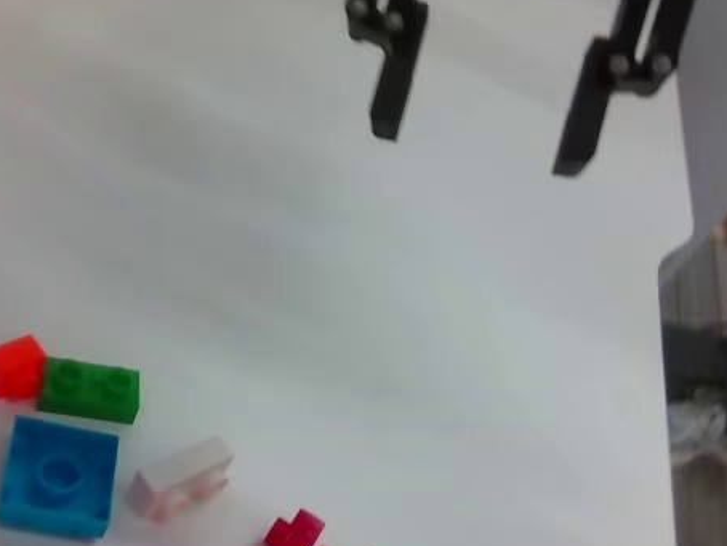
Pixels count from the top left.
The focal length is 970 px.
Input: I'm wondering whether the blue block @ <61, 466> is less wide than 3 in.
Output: Yes.
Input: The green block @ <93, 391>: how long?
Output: 1.2 in.
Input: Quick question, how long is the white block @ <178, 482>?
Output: 1.4 in.
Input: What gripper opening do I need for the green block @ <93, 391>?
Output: 0.7 in.
